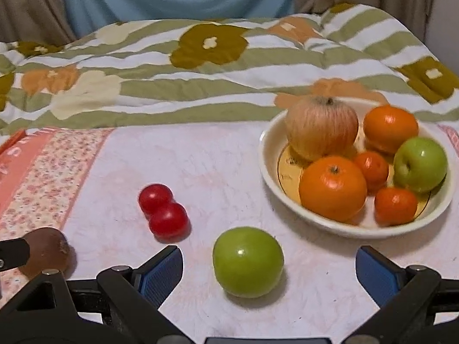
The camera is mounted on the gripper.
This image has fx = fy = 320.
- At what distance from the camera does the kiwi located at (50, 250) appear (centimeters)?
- approx. 22.4 cm
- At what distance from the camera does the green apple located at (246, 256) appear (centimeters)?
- approx. 21.0 cm
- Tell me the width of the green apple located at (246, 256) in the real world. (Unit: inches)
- approx. 1.9 in
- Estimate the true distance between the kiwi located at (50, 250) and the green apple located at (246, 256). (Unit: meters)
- approx. 0.172 m
